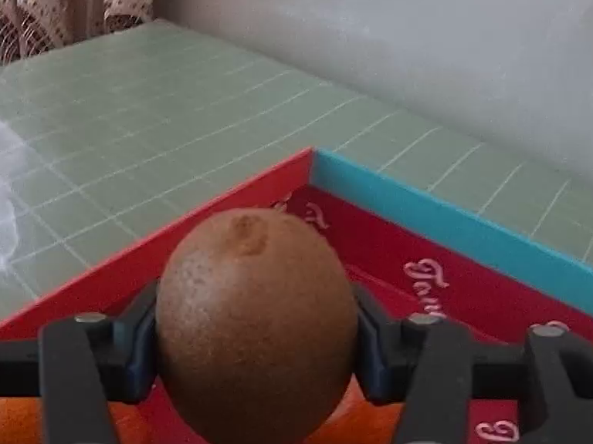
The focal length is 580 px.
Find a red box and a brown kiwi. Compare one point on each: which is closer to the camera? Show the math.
Red box: pixel (418, 252), depth: about 26.1 cm
Brown kiwi: pixel (255, 317), depth: about 9.4 cm
Depths: 9.4 < 26.1
Closer to the camera: brown kiwi
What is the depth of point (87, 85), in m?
0.47
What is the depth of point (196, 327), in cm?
9.6
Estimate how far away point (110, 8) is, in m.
0.65
